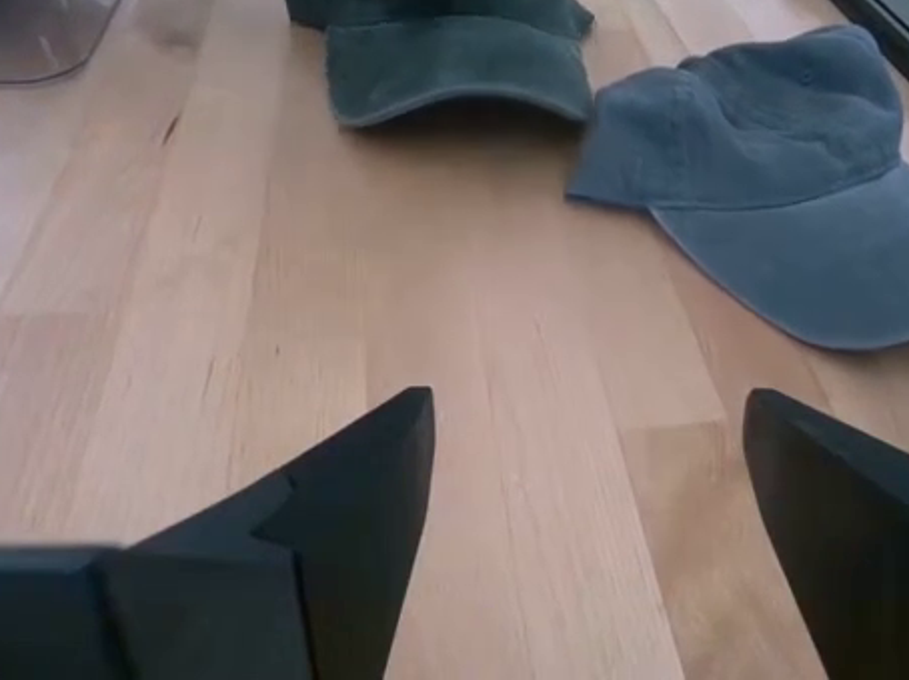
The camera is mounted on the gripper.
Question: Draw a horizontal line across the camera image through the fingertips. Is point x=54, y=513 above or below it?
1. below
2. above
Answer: 1

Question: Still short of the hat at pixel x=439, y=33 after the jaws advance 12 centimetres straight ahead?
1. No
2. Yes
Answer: 2

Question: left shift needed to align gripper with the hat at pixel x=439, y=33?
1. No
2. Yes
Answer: 2

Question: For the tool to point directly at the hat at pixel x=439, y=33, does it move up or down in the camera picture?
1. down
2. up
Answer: 2

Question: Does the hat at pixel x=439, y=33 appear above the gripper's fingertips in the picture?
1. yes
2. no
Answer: 1

